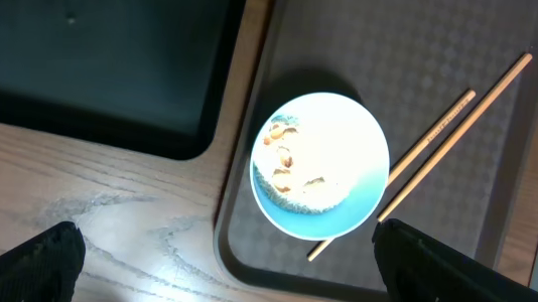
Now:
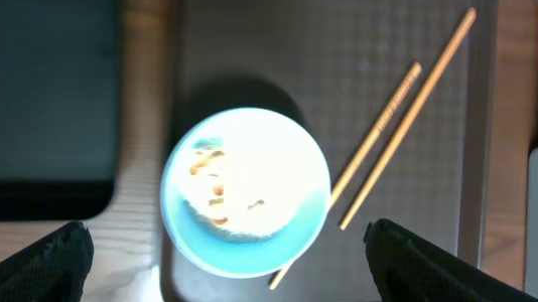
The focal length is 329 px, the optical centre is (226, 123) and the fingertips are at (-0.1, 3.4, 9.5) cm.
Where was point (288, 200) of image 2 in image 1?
[345, 183]
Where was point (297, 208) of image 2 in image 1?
[349, 192]
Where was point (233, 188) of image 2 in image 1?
[301, 163]
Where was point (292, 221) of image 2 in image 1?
[342, 203]
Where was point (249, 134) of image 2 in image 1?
[324, 118]
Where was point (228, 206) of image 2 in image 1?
[291, 178]
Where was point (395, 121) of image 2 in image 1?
[443, 136]
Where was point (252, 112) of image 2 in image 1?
[338, 98]
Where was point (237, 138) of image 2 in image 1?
[314, 119]
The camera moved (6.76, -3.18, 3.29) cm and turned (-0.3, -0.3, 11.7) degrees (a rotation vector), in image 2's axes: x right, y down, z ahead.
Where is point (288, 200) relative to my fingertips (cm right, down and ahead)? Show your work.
Match in image 1: (345, 183)
Lens distortion: small
With the camera's turn undone = (345, 183) rotated by (0.3, 0.3, -11.7) degrees = (356, 156)
Parallax in x = 356 − 288 = 68 px
Pixels from centre = 356 − 226 = 130 px
Depth = (focal length × move right − pixels from centre × move ahead) / parallax = (329 × 6.76 − 130 × 3.29) / 68 = (2224.04 − 427.7) / 68 = 1796.34 / 68 = 26.4 cm
Right of the camera = (x − centre x) × depth / focal length = (288 − 226) × 26.4 / 329 = 5.0 cm
Down from the camera = (y − centre y) × depth / focal length = (200 − 123) × 26.4 / 329 = 6.2 cm
From the fingertips = (right, down, depth) − fingertips = (5.0, 6.2, 26.4) − (-0.1, 3.4, 9.5) = (5.1, 2.8, 16.9) cm
Between the fingers? no
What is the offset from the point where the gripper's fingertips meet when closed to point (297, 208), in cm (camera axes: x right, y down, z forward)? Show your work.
Match in image 1: (349, 192)
Lens distortion: small
With the camera's turn undone = (349, 192) rotated by (0.3, 0.3, -11.7) degrees = (362, 164)
Parallax in x = 362 − 297 = 65 px
Pixels from centre = 362 − 226 = 136 px
Depth = (focal length × move right − pixels from centre × move ahead) / parallax = (329 × 6.76 − 136 × 3.29) / 65 = (2224.04 − 447.44) / 65 = 1776.6 / 65 = 27.3 cm
Right of the camera = (x − centre x) × depth / focal length = (297 − 226) × 27.3 / 329 = 5.9 cm
Down from the camera = (y − centre y) × depth / focal length = (208 − 123) × 27.3 / 329 = 7.1 cm
From the fingertips = (right, down, depth) − fingertips = (5.9, 7.1, 27.3) − (-0.1, 3.4, 9.5) = (6.0, 3.7, 17.8) cm
Between the fingers? no
